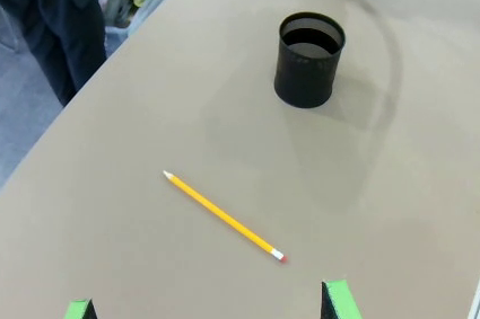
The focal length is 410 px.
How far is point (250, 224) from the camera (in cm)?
47.2
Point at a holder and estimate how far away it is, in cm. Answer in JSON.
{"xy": [310, 59], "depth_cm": 45.1}
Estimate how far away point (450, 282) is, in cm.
41.8
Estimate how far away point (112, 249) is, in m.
0.472
